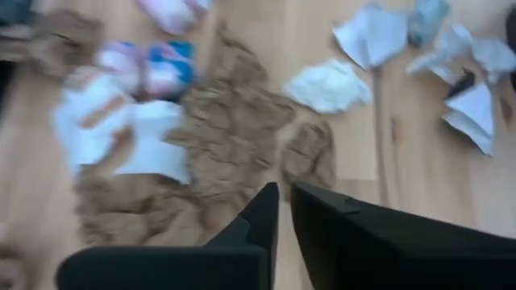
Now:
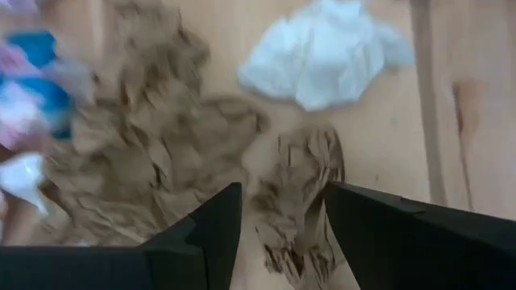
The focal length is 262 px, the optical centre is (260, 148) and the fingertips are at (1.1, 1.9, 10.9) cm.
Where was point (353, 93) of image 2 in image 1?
[342, 106]
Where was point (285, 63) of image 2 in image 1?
[312, 85]
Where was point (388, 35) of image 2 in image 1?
[361, 84]
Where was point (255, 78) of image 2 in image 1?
[293, 91]
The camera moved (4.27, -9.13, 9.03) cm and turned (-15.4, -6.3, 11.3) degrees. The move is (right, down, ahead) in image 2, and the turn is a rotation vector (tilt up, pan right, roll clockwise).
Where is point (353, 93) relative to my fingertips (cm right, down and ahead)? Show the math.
Match in image 1: (342, 106)
Lens distortion: small
Without the rotation = (342, 106) rotated by (15.4, 6.3, -11.3) degrees = (366, 4)
Disparity in y = 4 − 93 = -89 px
Pixels from centre = 4 − 148 = -144 px
Depth = (focal length × move down − pixels from centre × move ahead) / disparity = (262 × (-9.13) − (-144) × 9.03) / (-89) = (-2392.06 − (-1300.32)) / (-89) = -1091.74 / (-89) = 12.3 cm
Right of the camera = (x − centre x) × depth / focal length = (353 − 260) × 12.3 / 262 = 4.4 cm
Down from the camera = (y − centre y) × depth / focal length = (93 − 148) × 12.3 / 262 = -2.6 cm
From the fingertips = (right, down, depth) − fingertips = (4.4, -2.6, 12.3) − (1.1, 1.9, 10.9) = (3.3, -4.5, 1.4) cm
Between the fingers? no
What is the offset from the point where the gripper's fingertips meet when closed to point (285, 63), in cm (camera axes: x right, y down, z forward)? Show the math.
Match in image 1: (312, 85)
Lens distortion: small
Without the rotation = (312, 85) rotated by (15.4, 6.3, -11.3) degrees = (328, -13)
Disparity in y = -13 − 63 = -76 px
Pixels from centre = -13 − 148 = -161 px
Depth = (focal length × move down − pixels from centre × move ahead) / disparity = (262 × (-9.13) − (-161) × 9.03) / (-76) = (-2392.06 − (-1453.83)) / (-76) = -938.23 / (-76) = 12.3 cm
Right of the camera = (x − centre x) × depth / focal length = (285 − 260) × 12.3 / 262 = 1.2 cm
Down from the camera = (y − centre y) × depth / focal length = (63 − 148) × 12.3 / 262 = -4.0 cm
From the fingertips = (right, down, depth) − fingertips = (1.2, -4.0, 12.3) − (1.1, 1.9, 10.9) = (0.1, -5.9, 1.4) cm
Between the fingers? no
